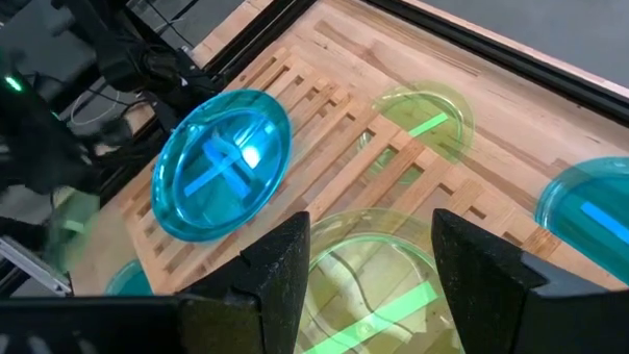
How far are you from the green plate at (419, 115)? Measure from the fingertips. -> 0.389 meters
How far forward must the end effector still travel before its fingertips draw level with the cyan plate at (609, 203)? -> 0.216 meters
To center the gripper on the cyan plate at (609, 203), go left or right? -> right
